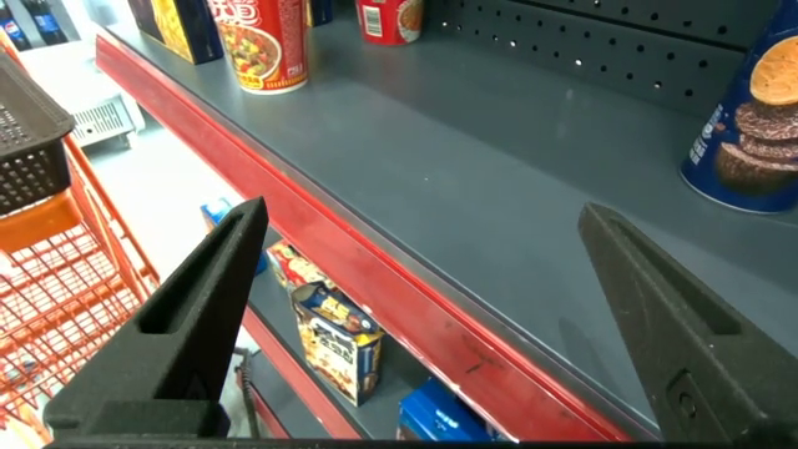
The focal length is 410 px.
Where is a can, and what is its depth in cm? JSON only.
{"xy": [262, 26], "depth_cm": 34.4}
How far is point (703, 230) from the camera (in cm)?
27.2
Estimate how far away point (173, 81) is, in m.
0.422
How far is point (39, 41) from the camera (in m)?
1.510
